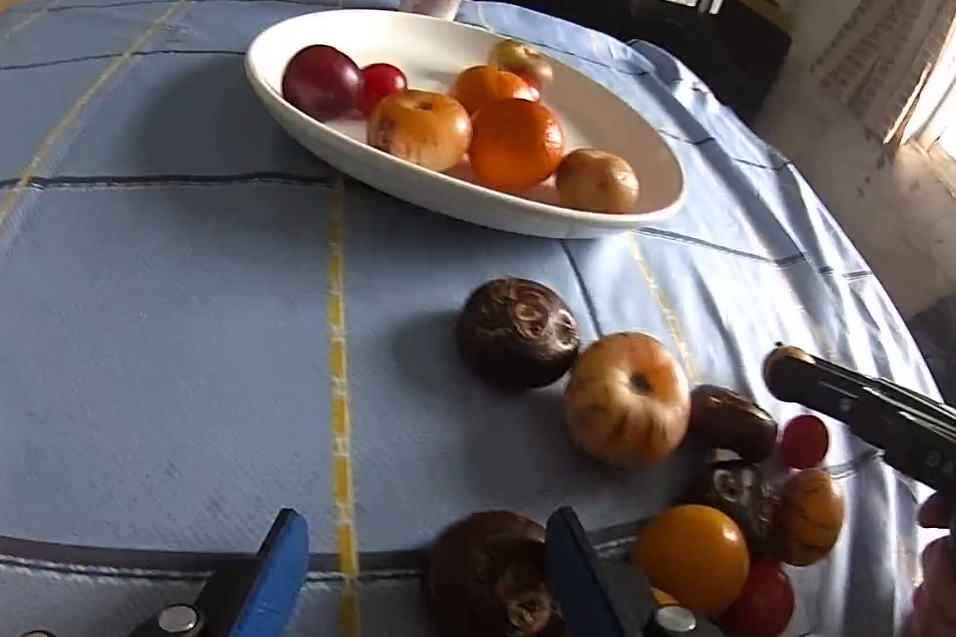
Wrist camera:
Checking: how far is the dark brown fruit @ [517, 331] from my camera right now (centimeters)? 16.4 centimeters
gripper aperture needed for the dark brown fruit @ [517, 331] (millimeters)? 42 millimeters
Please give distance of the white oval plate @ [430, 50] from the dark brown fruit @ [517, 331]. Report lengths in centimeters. 27.5 centimeters
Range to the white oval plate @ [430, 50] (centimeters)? 31.3 centimeters
